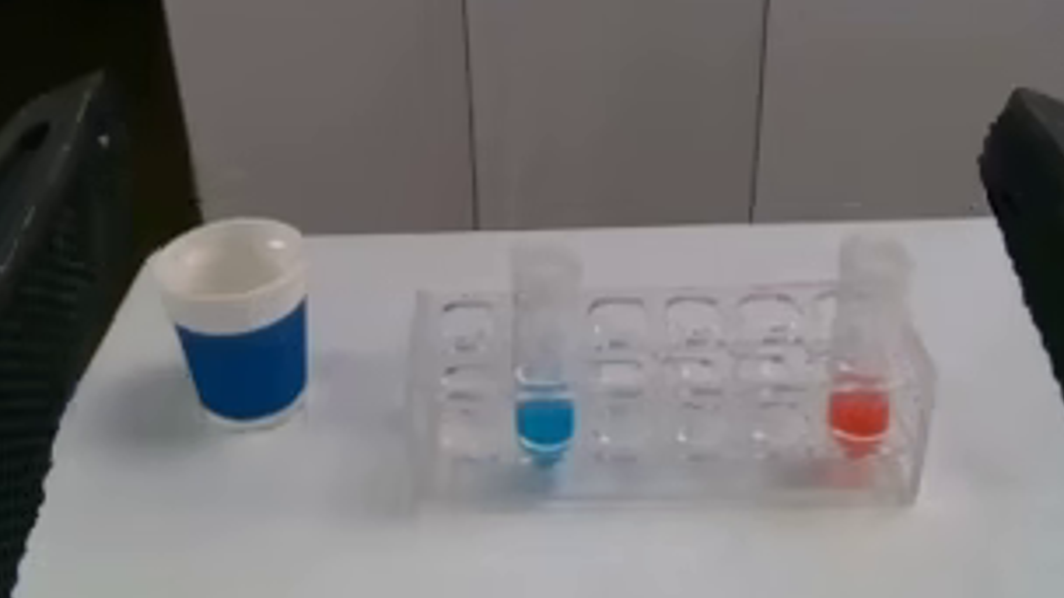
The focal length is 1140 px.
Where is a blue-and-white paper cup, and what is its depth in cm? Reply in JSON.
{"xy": [232, 267], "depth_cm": 60.5}
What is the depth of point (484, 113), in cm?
159.8
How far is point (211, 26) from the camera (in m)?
1.346
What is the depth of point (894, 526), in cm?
51.4
